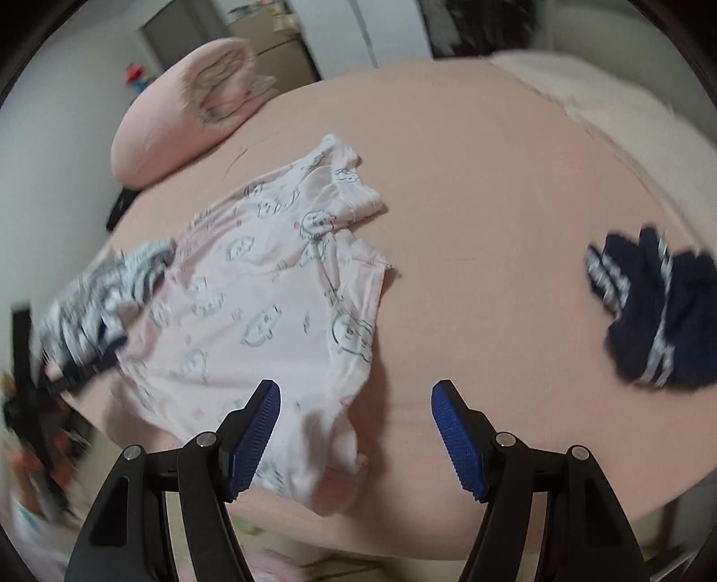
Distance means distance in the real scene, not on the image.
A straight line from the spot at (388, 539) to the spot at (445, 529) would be 3.6 centimetres long.
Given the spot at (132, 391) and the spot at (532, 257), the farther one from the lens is the spot at (132, 391).
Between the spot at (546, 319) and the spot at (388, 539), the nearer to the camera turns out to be the spot at (388, 539).
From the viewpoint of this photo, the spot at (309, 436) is 14.0 centimetres away.
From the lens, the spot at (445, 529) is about 12.1 centimetres away.
